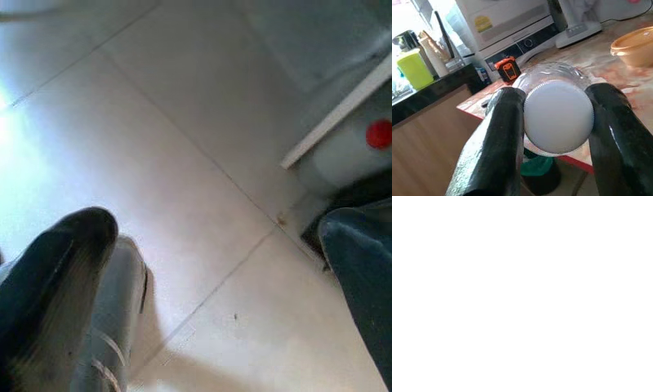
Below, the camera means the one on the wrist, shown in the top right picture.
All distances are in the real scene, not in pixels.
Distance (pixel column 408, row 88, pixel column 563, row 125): 57.0 inches
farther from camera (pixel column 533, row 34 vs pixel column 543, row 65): pixel column 533, row 34
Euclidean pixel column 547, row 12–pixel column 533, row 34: 6.5 inches
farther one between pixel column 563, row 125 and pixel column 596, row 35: pixel column 596, row 35
